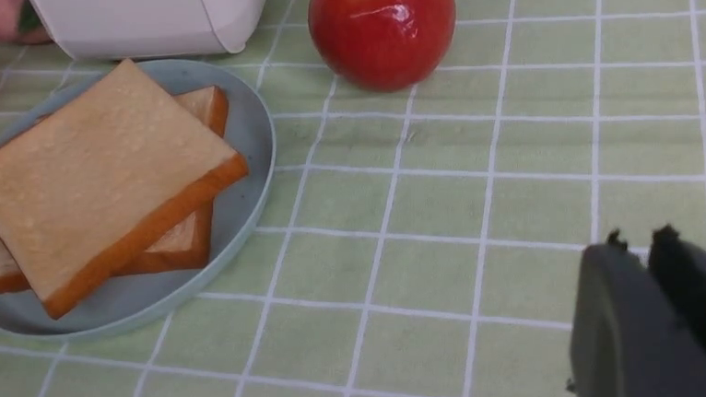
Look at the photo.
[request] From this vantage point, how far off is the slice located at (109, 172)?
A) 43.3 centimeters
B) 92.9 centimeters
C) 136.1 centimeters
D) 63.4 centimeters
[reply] A) 43.3 centimeters
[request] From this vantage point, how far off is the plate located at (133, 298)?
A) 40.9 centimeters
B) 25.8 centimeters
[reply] A) 40.9 centimeters
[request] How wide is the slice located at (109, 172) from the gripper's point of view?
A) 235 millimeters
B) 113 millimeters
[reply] B) 113 millimeters
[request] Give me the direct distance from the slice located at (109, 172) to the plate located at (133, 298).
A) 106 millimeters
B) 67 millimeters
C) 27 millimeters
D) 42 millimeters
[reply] B) 67 millimeters
